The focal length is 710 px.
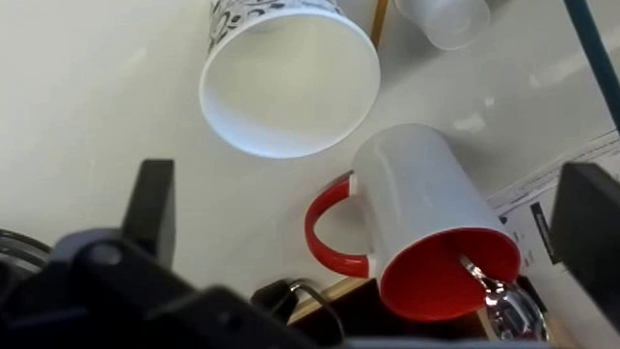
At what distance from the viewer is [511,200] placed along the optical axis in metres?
0.593

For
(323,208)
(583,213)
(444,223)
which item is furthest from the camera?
(323,208)

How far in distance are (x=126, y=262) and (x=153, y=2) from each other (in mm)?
333

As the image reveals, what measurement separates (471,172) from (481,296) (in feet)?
0.400

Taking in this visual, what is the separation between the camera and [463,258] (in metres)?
0.481

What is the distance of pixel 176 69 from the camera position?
452 millimetres

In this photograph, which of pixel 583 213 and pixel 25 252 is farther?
pixel 25 252

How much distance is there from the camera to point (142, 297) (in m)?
0.102

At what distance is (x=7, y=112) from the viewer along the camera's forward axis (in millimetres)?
449

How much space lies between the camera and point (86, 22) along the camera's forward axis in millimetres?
416

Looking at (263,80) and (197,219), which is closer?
(263,80)

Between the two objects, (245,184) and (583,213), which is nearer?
(583,213)

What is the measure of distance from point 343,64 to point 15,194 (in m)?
0.278

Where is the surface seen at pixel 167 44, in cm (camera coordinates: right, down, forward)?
(-9.1, -8.2, 43.8)

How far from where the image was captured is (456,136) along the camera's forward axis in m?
0.540

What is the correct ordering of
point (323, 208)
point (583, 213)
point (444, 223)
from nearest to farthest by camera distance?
point (583, 213) < point (444, 223) < point (323, 208)

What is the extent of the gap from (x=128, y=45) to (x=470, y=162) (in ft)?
0.908

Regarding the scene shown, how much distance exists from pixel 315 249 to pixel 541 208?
21.6cm

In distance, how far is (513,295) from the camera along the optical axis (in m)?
0.470

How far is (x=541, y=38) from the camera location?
49.2cm

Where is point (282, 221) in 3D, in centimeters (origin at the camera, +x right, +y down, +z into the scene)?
(-2.3, 3.7, 56.6)

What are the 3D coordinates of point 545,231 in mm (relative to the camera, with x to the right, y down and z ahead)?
(187, 45, 604)

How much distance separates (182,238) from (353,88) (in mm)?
252
